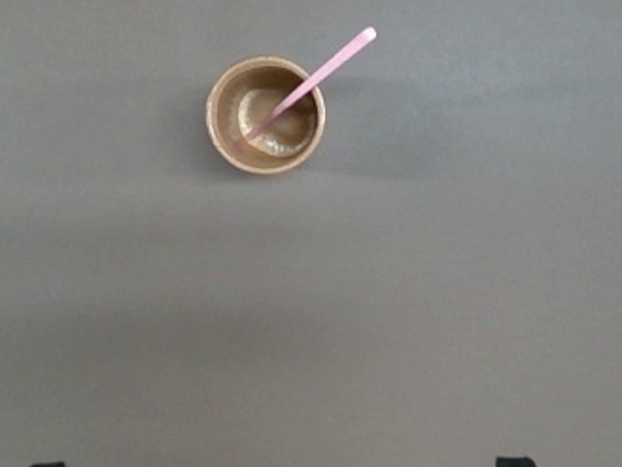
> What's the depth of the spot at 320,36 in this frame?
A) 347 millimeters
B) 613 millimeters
B
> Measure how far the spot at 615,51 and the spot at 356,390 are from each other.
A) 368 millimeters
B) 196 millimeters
A
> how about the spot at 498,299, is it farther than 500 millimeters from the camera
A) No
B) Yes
B
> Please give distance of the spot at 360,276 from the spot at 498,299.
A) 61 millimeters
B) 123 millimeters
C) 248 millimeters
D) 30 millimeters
B
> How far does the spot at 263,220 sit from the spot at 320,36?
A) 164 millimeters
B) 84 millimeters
A
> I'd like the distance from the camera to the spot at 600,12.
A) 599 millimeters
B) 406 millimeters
A
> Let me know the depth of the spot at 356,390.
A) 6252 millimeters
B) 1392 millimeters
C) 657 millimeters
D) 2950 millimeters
C
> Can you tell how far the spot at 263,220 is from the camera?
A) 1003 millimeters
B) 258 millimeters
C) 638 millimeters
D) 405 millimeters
C
